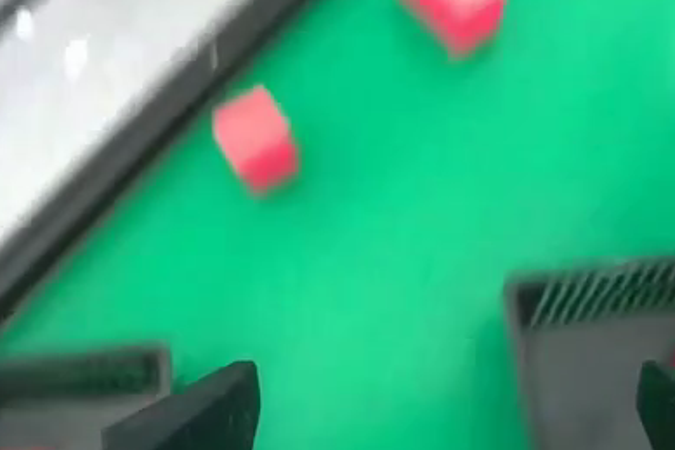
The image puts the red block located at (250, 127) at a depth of two hundred seventy-six millimetres.
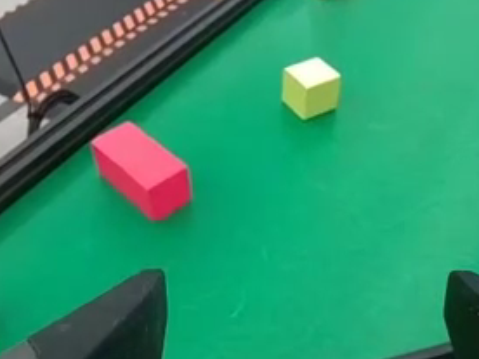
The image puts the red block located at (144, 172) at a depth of three hundred thirty-eight millimetres.
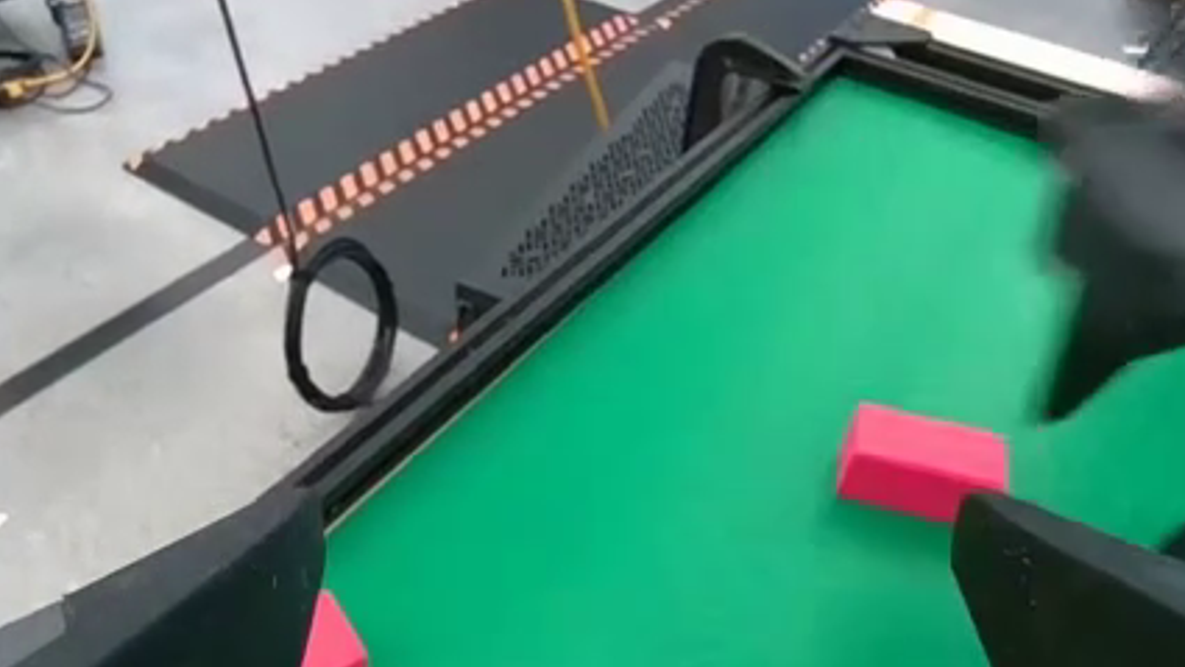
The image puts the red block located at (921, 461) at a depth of three hundred sixty millimetres.
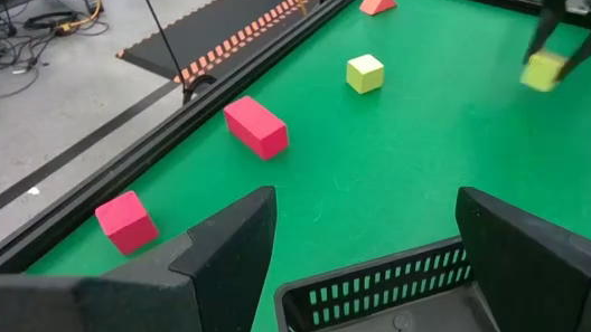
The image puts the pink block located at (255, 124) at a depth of three hundred forty-two millimetres.
